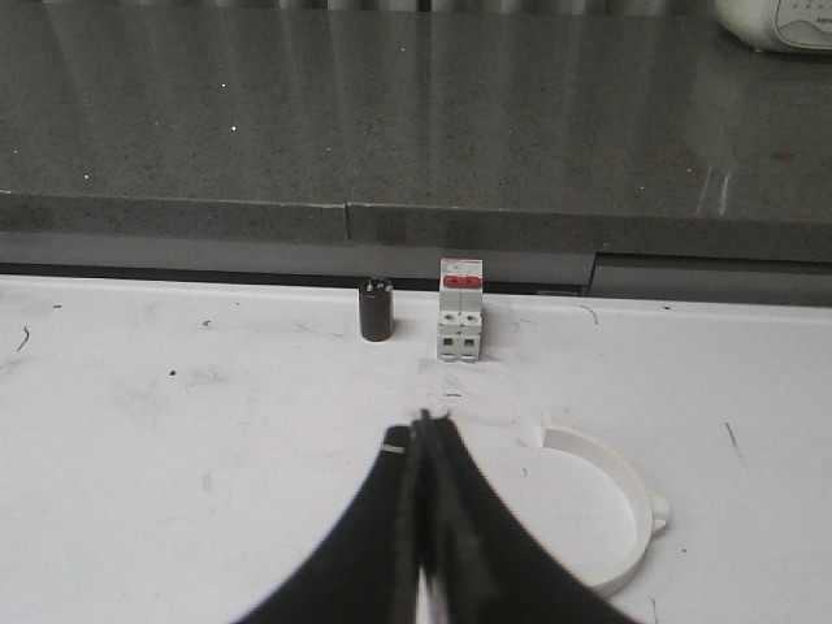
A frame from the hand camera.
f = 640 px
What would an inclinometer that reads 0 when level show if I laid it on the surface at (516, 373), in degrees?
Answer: 0 deg
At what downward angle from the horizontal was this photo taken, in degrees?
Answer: 40 deg
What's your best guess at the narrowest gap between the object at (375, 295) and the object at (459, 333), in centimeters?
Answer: 4.2 cm
